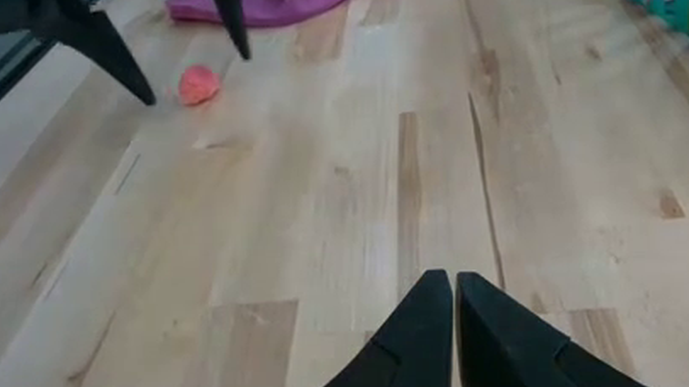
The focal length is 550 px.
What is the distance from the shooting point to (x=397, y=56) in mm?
392

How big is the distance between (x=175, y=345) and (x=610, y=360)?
0.18m

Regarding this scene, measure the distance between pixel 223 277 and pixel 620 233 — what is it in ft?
0.60

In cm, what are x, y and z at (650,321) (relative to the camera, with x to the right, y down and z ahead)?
(11.8, 4.9, 19.8)

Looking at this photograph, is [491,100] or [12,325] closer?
[12,325]

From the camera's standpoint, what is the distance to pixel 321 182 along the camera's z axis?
1.001ft

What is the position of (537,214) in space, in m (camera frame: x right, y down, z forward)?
(0.092, 0.010, 0.252)

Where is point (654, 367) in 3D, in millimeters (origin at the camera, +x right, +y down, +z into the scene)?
(112, 63, 185)

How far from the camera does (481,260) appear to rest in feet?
0.79

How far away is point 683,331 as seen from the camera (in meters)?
0.19

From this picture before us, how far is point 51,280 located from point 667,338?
11.21 inches

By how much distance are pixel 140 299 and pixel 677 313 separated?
0.769 ft

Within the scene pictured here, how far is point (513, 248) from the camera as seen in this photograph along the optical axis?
0.24m

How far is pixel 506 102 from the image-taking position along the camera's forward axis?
32.4 cm

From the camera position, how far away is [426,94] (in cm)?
34.9

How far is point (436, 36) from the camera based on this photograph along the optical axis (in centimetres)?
40.4

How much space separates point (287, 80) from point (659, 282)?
0.28 m

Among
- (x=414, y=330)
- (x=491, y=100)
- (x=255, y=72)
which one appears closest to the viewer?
(x=414, y=330)

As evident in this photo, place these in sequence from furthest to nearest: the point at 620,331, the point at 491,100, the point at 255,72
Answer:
the point at 255,72
the point at 491,100
the point at 620,331

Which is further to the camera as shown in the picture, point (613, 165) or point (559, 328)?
point (613, 165)

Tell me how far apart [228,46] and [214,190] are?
18.5cm

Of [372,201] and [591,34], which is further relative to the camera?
[591,34]

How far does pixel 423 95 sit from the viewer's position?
348 mm
